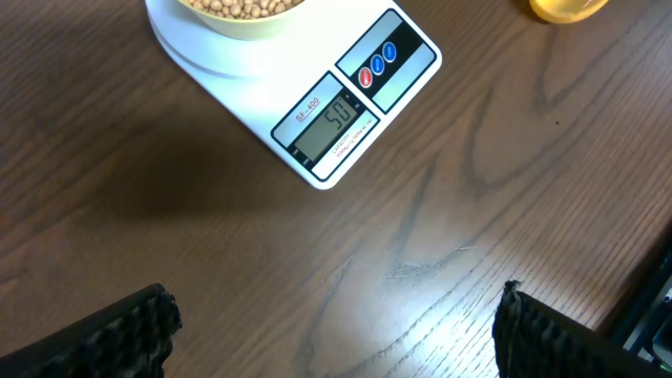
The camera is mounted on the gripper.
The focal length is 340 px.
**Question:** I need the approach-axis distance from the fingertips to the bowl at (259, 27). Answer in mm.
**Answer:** about 162 millimeters

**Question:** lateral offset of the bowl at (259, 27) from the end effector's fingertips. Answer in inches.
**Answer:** left 1.9 inches

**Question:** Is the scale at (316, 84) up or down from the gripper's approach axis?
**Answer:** up

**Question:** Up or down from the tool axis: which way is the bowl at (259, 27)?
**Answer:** up

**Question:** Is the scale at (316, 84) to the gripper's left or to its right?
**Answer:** left

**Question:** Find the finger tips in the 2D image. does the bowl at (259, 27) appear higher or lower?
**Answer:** higher

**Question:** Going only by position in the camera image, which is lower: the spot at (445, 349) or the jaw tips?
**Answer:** the spot at (445, 349)

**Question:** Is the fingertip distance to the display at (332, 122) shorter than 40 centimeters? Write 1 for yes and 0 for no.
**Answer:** 1

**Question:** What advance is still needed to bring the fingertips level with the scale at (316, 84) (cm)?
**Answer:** about 19.7 centimeters

